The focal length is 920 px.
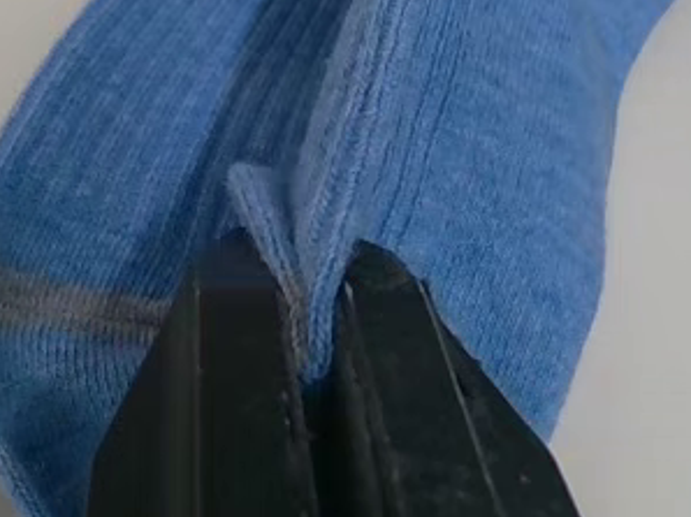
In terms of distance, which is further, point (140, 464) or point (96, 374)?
point (96, 374)

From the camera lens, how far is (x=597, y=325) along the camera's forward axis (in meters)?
0.15

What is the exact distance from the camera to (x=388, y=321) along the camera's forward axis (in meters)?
0.08

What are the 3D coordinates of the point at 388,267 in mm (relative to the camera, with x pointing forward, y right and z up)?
(82, 3, -1)

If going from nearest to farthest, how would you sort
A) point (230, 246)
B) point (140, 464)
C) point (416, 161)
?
point (140, 464) → point (230, 246) → point (416, 161)

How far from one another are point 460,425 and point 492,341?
54 mm

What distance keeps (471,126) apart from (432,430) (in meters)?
0.07

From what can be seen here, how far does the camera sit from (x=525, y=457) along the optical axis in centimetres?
7.0

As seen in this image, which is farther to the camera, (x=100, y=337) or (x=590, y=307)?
(x=590, y=307)

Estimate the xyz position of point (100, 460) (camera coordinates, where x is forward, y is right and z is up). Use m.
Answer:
(0.067, -0.018, -0.015)

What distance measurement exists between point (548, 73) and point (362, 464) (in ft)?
0.29

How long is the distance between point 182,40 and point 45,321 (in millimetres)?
45

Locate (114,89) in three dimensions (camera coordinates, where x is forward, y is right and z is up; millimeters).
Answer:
(120, -31, 23)

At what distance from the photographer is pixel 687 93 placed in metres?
0.18

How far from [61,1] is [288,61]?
38 millimetres

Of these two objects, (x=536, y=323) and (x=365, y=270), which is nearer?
(x=365, y=270)

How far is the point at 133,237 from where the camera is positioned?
11.3 centimetres

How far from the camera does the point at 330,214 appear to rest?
89 millimetres

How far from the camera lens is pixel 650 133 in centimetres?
17.1

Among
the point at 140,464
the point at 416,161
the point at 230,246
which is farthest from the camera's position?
the point at 416,161

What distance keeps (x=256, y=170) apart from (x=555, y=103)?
5.6 centimetres

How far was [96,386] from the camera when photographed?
0.10m

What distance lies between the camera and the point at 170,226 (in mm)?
115
